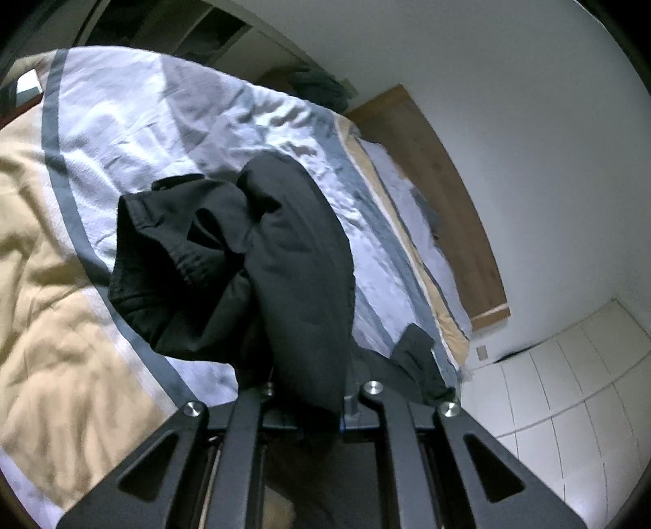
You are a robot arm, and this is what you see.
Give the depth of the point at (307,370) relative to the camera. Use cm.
7.1 centimeters
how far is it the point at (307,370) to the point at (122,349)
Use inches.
7.0 inches
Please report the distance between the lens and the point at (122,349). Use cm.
14.9 centimeters
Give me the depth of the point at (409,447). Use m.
0.051 meters
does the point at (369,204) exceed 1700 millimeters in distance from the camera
no
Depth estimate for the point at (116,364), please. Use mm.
139 millimeters
